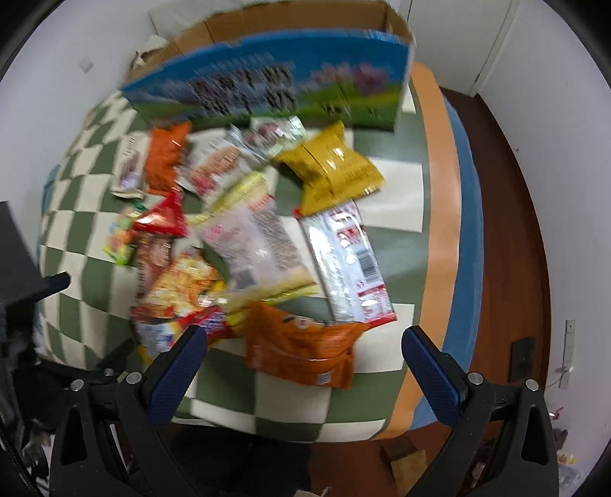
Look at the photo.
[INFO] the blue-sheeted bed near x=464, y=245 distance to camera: 8.6 in.
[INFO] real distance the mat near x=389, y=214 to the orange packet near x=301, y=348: 6.0 in.
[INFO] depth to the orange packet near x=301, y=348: 7.7 in.
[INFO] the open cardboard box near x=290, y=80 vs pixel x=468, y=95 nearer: The open cardboard box near x=290, y=80.
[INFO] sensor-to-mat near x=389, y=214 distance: 8.7 in.
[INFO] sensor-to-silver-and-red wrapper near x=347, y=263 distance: 8.6 in.
